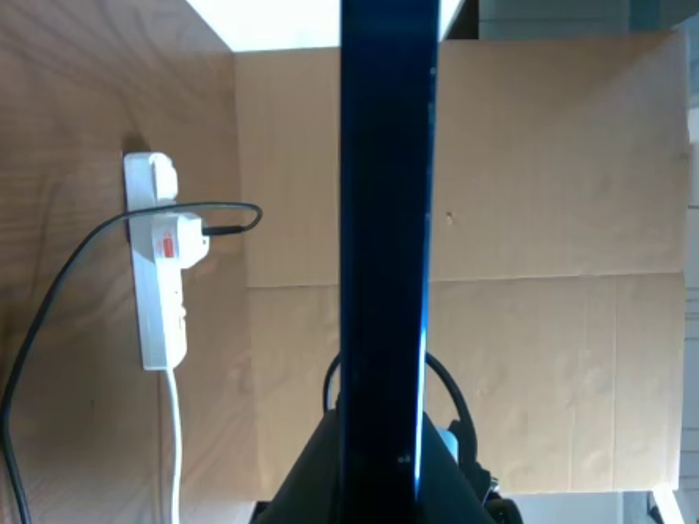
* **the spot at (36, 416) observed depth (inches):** 13.5
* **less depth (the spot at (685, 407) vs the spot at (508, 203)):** spot at (508, 203)
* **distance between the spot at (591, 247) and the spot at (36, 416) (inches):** 32.8
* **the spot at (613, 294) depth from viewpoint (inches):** 34.8
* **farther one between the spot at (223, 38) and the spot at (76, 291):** spot at (223, 38)
